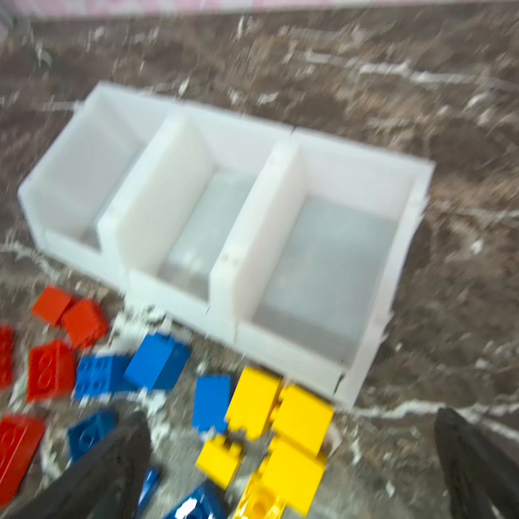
### To get the yellow lego located at (254,401) sliding toward the blue brick located at (156,366), which side of it do I hit, left or right, camera view?
Right

### From the camera's view, to catch the yellow lego located at (254,401) before it topples sideways into the blue brick located at (156,366), put the support on its right or left side?
Left

